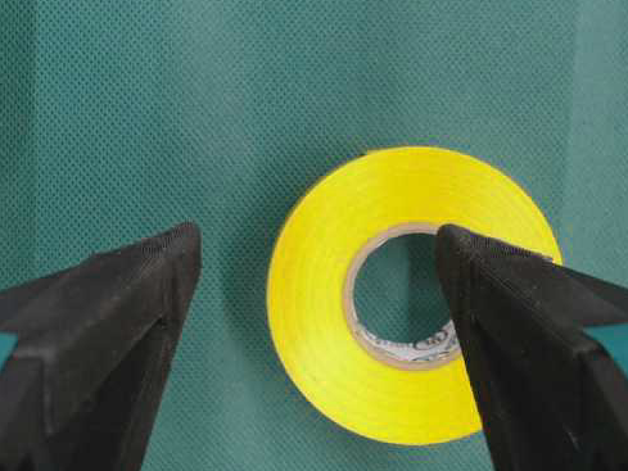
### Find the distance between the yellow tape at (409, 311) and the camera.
8.9 inches

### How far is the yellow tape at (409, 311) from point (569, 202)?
2.1 inches

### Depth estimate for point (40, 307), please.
3.8 inches

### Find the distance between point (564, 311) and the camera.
3.9 inches

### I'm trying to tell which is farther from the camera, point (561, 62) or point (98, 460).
Point (561, 62)

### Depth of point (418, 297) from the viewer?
8.9 inches

